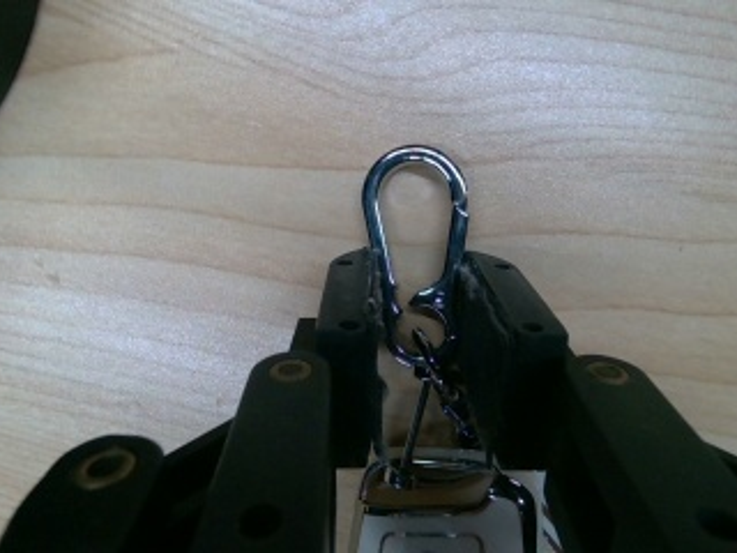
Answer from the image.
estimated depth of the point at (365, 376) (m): 0.073
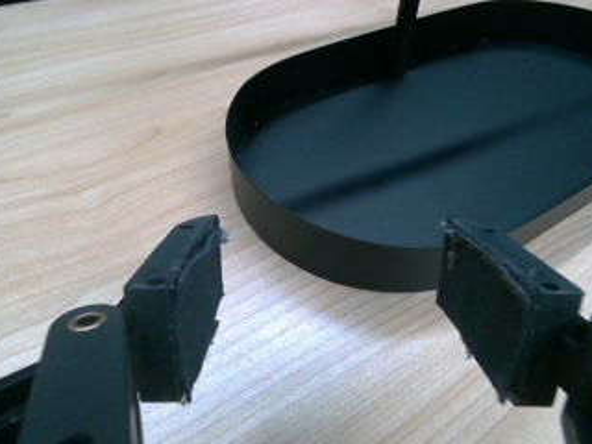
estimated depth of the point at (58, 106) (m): 0.245
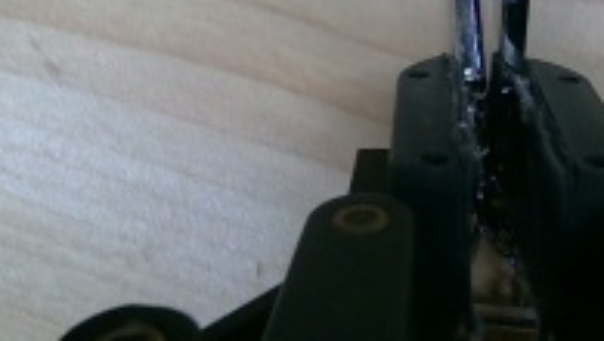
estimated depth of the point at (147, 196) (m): 0.117
